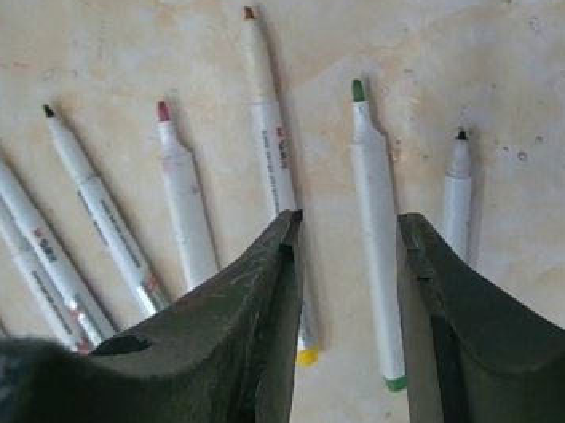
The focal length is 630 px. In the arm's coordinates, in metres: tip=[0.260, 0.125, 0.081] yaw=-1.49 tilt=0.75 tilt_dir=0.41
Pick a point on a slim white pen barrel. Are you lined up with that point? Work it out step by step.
Slim white pen barrel: pixel (29, 221)
Where the gripper would land, going straight down: (413, 164)
Error right in the image ≈ -0.160 m
Error up in the image ≈ -0.035 m
Image right, in the arm's axes = (cos(yaw), sin(yaw)) = (cos(-1.49), sin(-1.49)) = (0.081, -0.997)
Image up, in the arm's axes = (-sin(yaw), cos(yaw)) = (0.997, 0.081)
Move = error right · image right + error up · image up = -0.160 · (0.081, -0.997) + (-0.035) · (0.997, 0.081) = (-0.048, 0.157) m
New position = tip + move = (0.260, 0.125) + (-0.048, 0.157) = (0.212, 0.282) m
Distance to move = √((-0.048)² + 0.157²) = 0.164 m
Lined up (within 0.02 m)? 0.164 ≥ 0.02, so no
